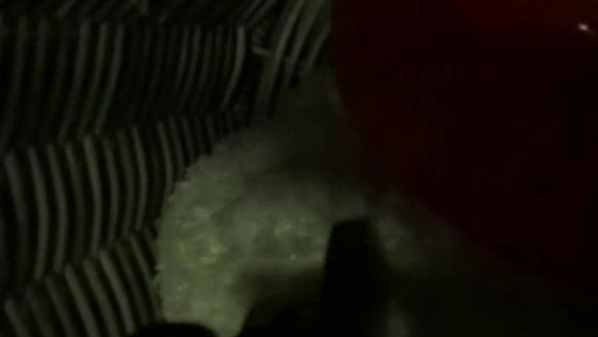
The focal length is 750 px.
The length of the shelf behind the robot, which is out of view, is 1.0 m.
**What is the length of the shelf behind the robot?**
1.0 m

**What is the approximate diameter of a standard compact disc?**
About 12 centimetres

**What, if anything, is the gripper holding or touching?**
It is too dark to be certain, but a dark shape that may be a gripper finger appears in front of a pale, fuzzy-looking object.

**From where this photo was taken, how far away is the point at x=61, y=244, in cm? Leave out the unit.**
16.6

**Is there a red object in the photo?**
Yes, there is.

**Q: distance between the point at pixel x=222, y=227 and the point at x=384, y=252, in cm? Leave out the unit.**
3.7

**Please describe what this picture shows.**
The picture is a dim, blurry close-up of a pale, fuzzy-looking object beside a smooth red object, with a dark surface patterned with light curved stripes on the left and dark shapes at the lower edge.

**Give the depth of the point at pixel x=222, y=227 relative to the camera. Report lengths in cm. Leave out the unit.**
17.0

